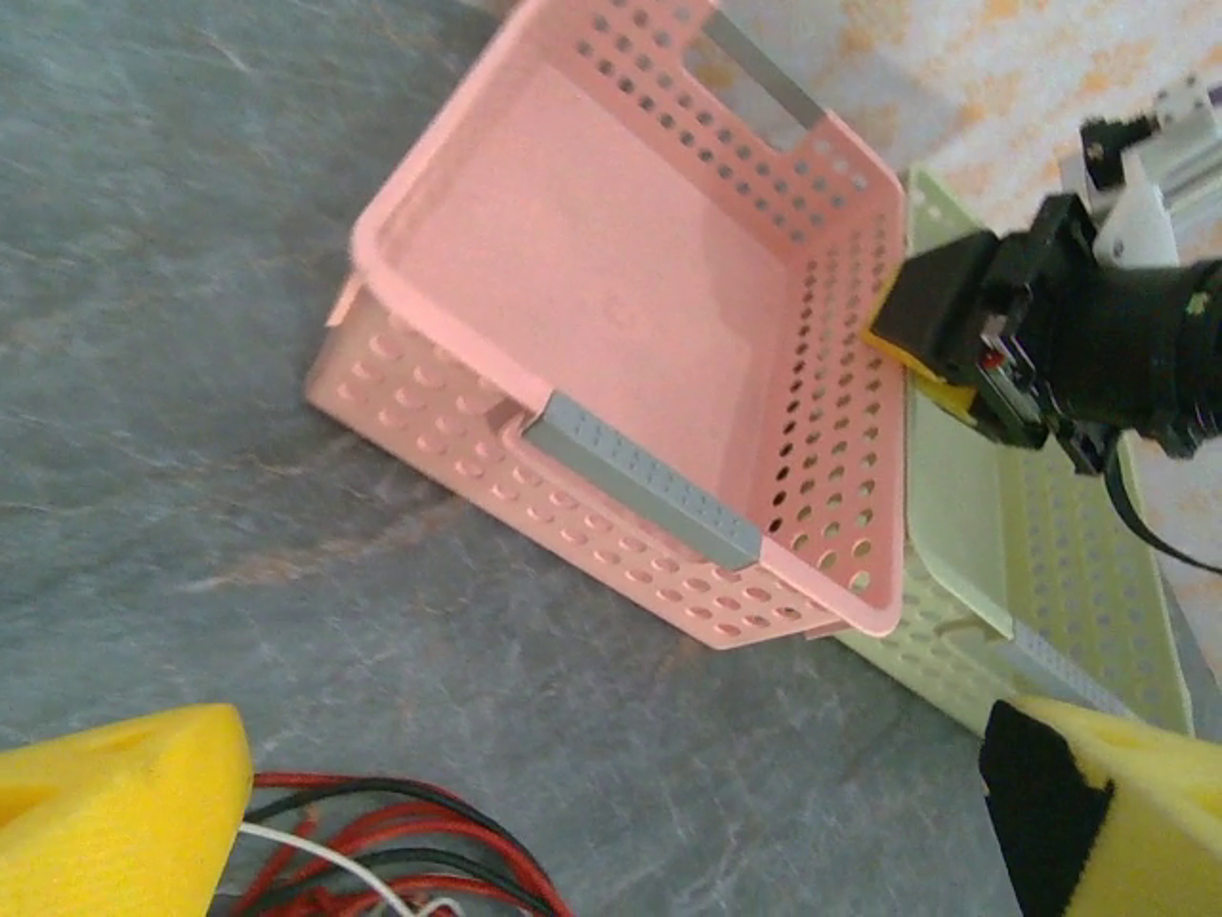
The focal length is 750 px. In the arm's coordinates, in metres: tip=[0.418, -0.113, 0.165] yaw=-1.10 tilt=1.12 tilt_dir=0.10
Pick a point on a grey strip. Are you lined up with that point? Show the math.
Grey strip: at (566, 430)
Going straight down, the gripper lands at: (284, 827)
Error right in the picture ≈ 0.031 m
Error up in the picture ≈ 0.092 m
Picture right, in the arm's axes = (cos(yaw), sin(yaw)) = (cos(-1.10), sin(-1.10)) = (0.454, -0.891)
Picture up, in the arm's axes = (-sin(yaw), cos(yaw)) = (0.891, 0.454)
Move = error right · picture right + error up · picture up = 0.031 · (0.454, -0.891) + 0.092 · (0.891, 0.454) = (0.096, 0.014) m
New position = tip + move = (0.418, -0.113) + (0.096, 0.014) = (0.514, -0.099) m
Distance to move = √(0.096² + 0.014²) = 0.097 m
Lined up (within 0.02 m)? 0.097 ≥ 0.02, so no
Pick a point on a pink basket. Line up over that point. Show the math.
Pink basket: at (604, 306)
Going straight down, the gripper lands at: (284, 827)
Error right in the picture ≈ 0.095 m
Error up in the picture ≈ 0.224 m
Picture right, in the arm's axes = (cos(yaw), sin(yaw)) = (cos(-1.10), sin(-1.10)) = (0.454, -0.891)
Picture up, in the arm's axes = (-sin(yaw), cos(yaw)) = (0.891, 0.454)
Move = error right · picture right + error up · picture up = 0.095 · (0.454, -0.891) + 0.224 · (0.891, 0.454) = (0.243, 0.017) m
New position = tip + move = (0.418, -0.113) + (0.243, 0.017) = (0.661, -0.096) m
Distance to move = √(0.243² + 0.017²) = 0.244 m
Lined up to begin with (within 0.02 m)? 0.244 ≥ 0.02, so no
